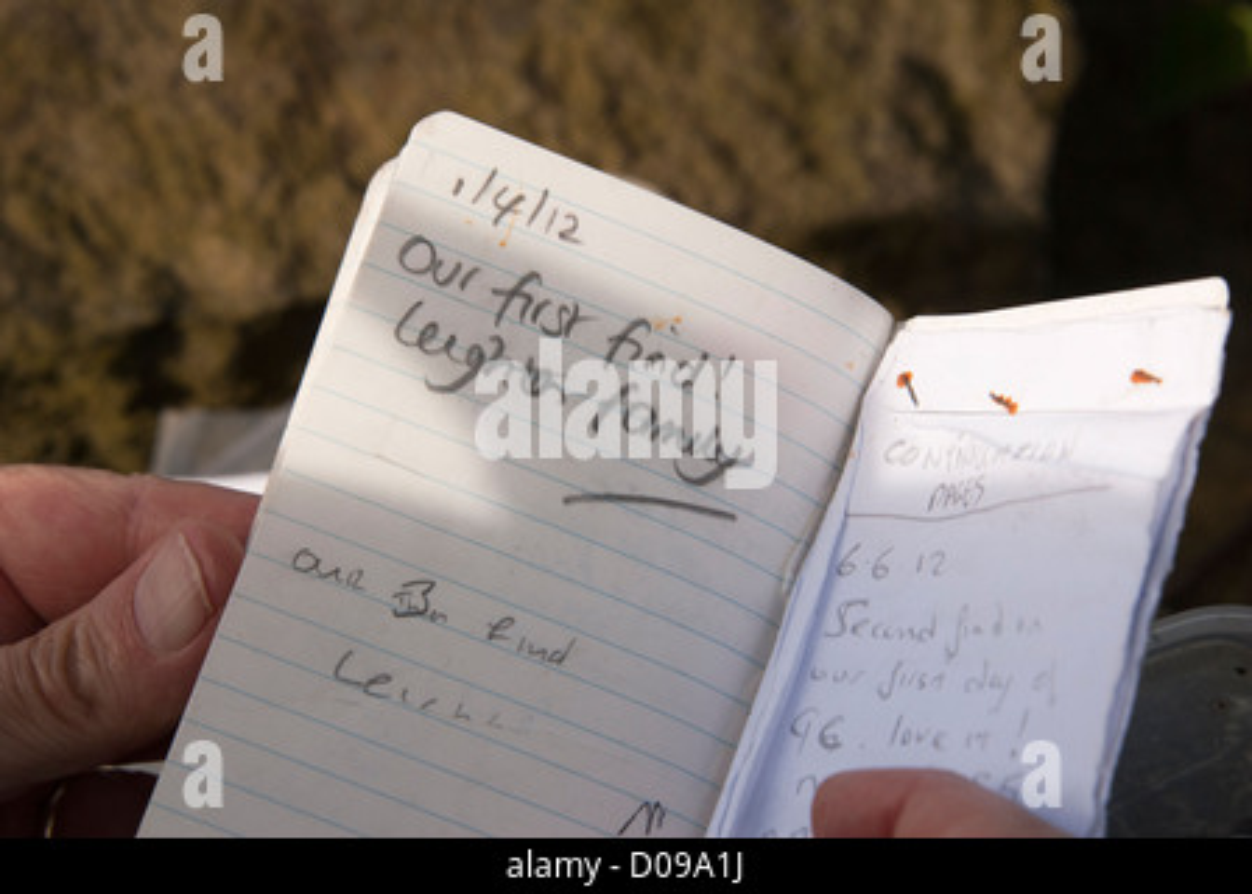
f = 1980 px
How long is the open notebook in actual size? Approximately 5.2 inches.
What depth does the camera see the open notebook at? 11.0 inches from the camera.
